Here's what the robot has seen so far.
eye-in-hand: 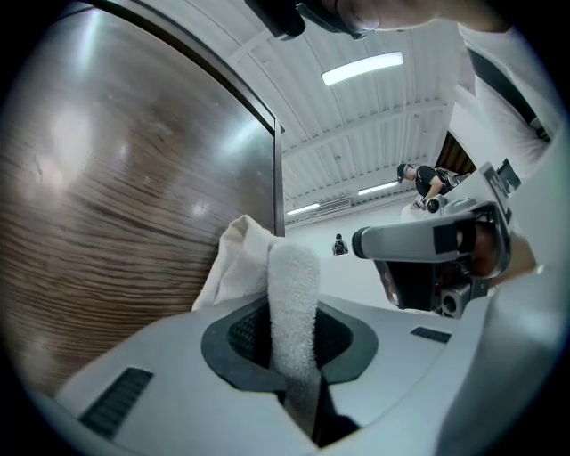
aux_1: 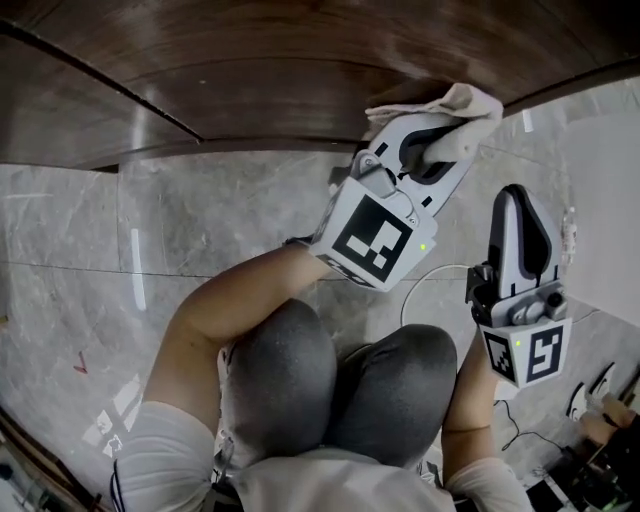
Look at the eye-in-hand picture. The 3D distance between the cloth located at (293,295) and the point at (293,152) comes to 10 ft.
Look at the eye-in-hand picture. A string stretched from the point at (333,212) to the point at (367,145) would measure 9 ft.
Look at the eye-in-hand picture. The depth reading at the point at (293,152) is 9 ft.
